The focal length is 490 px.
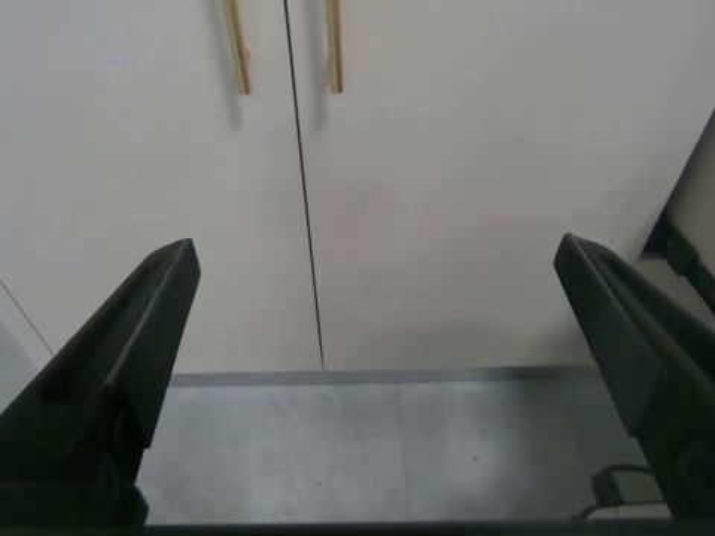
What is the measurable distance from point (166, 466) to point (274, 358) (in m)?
0.250

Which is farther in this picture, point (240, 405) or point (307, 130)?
point (240, 405)

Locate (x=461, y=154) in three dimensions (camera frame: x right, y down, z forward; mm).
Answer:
(102, -113, 483)

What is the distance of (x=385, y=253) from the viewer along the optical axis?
566mm

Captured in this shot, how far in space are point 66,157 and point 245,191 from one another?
0.175m

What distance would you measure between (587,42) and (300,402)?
63.6 centimetres

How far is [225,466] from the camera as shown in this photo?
0.726m

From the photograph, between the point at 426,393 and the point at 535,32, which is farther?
the point at 426,393

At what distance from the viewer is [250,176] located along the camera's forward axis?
488 mm

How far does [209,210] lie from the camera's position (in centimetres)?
51.4

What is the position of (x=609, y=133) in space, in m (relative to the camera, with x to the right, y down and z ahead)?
(0.245, -0.131, 0.476)

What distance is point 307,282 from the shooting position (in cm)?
59.1

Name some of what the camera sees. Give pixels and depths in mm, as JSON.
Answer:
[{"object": "cabinet doors", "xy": [301, 164], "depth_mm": 482}]

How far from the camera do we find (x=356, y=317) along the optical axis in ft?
2.102

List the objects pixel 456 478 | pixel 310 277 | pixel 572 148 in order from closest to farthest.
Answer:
pixel 572 148 < pixel 310 277 < pixel 456 478

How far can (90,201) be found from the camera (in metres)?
0.501

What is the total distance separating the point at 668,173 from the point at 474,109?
23.0 centimetres

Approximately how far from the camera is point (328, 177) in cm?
49.4
